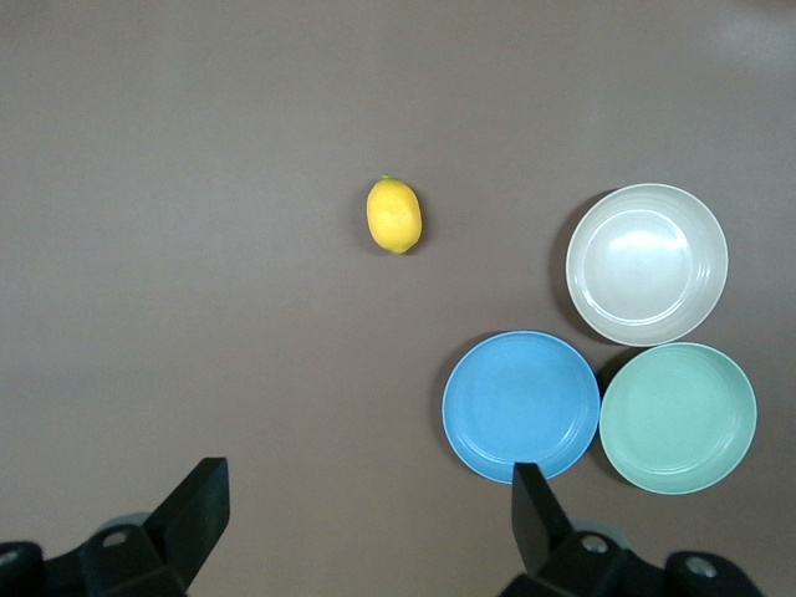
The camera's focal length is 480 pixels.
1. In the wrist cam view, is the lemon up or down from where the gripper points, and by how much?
Up 13.5 centimeters.
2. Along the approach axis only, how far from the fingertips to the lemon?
38.8 centimeters.
